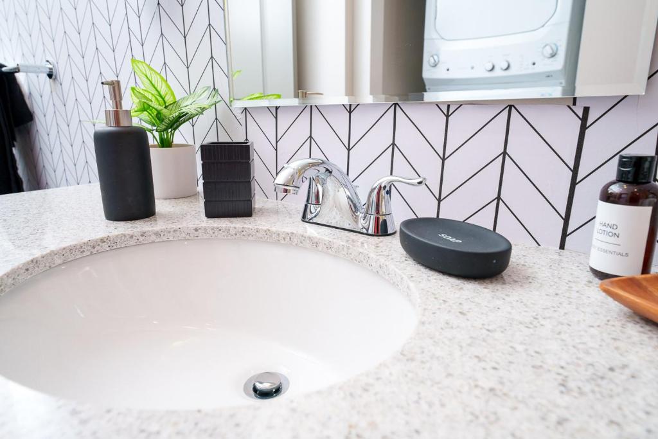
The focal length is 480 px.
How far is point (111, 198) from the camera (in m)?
0.629
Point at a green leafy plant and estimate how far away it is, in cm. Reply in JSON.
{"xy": [165, 104], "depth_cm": 73.8}
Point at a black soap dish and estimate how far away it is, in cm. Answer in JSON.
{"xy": [455, 247], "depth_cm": 47.8}
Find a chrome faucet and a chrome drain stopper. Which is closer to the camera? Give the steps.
Chrome faucet: at (341, 197), depth ≈ 61.4 cm
Chrome drain stopper: at (266, 385), depth ≈ 53.6 cm
Depths: 53.6 < 61.4
Closer: chrome drain stopper
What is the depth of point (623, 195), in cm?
44.0
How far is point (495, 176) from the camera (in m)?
0.563
